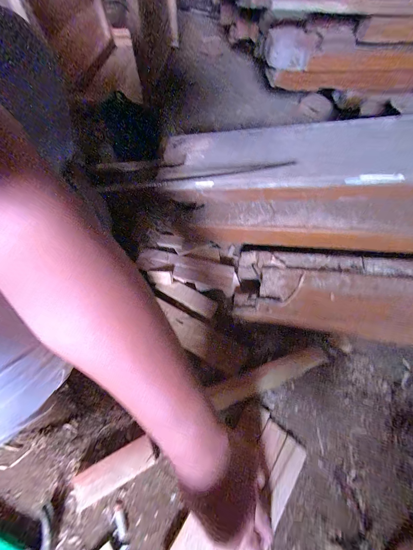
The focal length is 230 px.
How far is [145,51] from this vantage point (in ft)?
2.10

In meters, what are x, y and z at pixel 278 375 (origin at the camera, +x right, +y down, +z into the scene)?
(0.121, 0.169, 0.383)

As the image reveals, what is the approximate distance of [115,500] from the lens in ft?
0.99

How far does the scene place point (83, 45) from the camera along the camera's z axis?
62.6 cm

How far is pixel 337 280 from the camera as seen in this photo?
14.85 inches

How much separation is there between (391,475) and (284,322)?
0.825 feet

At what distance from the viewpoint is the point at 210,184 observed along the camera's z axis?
0.38 metres

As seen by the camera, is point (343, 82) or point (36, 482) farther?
point (343, 82)

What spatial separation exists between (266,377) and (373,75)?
0.70 metres

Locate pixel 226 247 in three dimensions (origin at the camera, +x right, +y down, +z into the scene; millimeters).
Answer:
(43, -59, 492)

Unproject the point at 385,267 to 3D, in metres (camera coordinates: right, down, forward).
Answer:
(0.292, -0.013, 0.374)

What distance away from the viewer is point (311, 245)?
413 millimetres

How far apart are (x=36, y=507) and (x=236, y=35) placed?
45.28 inches

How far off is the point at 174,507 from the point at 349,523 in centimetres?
23.3

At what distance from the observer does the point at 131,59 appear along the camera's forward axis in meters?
0.67

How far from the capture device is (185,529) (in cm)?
28.9

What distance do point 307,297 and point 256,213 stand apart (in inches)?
7.03

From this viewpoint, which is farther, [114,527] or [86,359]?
[114,527]

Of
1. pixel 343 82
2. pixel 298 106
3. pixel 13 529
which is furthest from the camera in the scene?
pixel 298 106

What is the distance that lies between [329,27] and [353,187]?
0.43 metres

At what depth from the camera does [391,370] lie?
390mm

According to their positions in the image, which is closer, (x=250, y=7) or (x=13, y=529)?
(x=13, y=529)

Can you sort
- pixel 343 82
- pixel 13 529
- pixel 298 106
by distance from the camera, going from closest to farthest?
pixel 13 529
pixel 343 82
pixel 298 106
